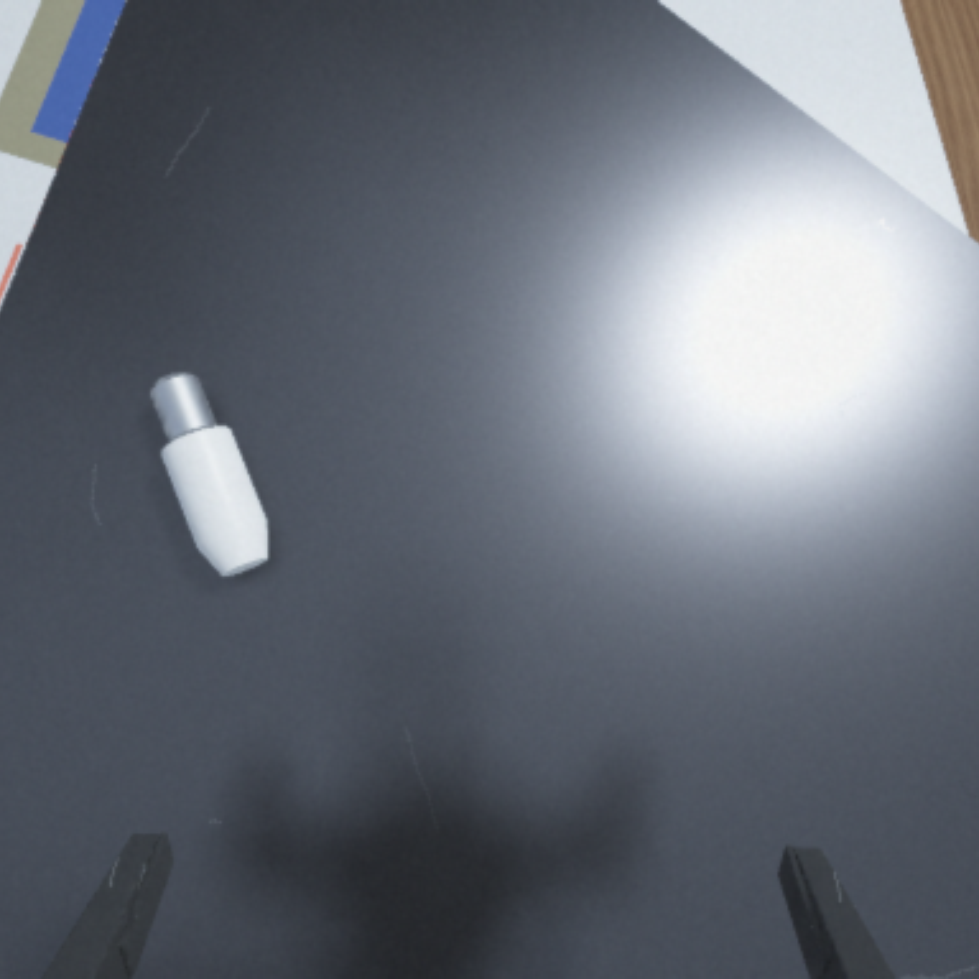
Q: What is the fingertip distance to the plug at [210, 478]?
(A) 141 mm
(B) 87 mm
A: B
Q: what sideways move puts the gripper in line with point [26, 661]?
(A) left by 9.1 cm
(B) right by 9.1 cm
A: A
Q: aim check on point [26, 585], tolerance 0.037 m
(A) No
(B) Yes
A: A
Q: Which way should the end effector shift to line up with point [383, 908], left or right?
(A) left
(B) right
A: A
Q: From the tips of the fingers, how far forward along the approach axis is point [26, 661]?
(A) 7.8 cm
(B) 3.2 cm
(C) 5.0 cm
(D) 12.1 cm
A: C
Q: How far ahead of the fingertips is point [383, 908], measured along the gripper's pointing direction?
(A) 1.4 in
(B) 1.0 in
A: B
